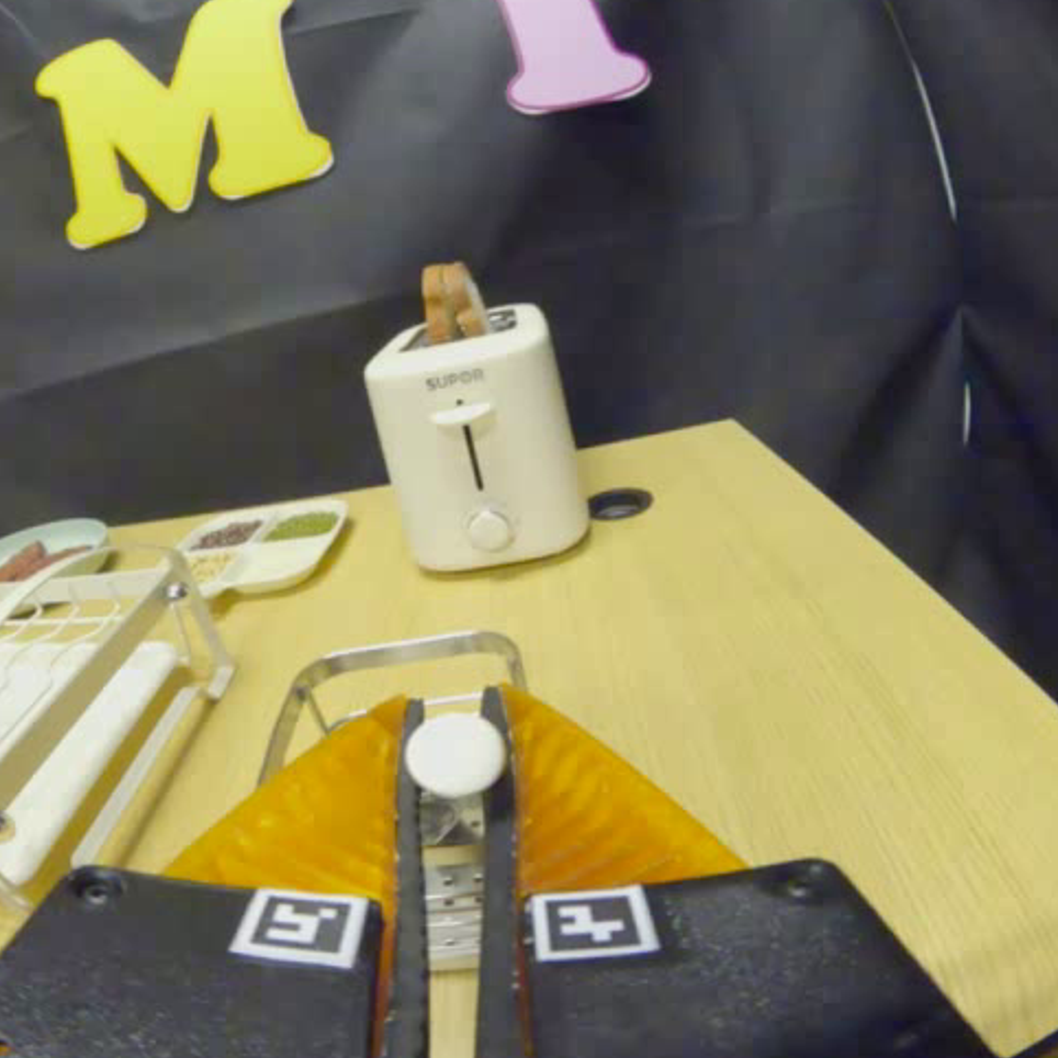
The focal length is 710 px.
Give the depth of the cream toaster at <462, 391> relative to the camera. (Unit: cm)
~41.8 cm
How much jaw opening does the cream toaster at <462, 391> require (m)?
~0.115 m
